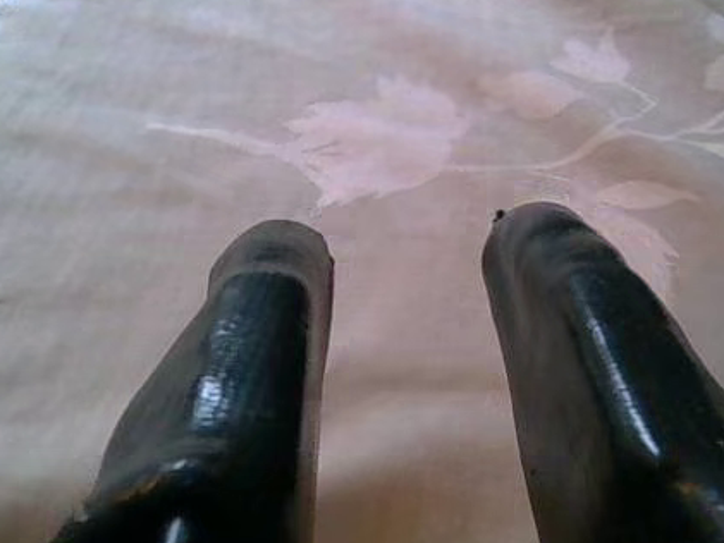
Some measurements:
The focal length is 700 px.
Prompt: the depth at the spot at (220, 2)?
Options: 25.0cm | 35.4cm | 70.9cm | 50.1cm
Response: 25.0cm

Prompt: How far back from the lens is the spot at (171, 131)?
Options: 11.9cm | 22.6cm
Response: 22.6cm

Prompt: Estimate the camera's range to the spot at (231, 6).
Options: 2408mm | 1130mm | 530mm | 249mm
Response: 249mm

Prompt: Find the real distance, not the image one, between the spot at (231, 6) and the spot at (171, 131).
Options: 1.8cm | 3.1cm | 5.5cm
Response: 5.5cm

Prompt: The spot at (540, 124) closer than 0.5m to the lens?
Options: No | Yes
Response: Yes

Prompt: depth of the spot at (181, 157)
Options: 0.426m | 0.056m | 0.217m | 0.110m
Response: 0.217m

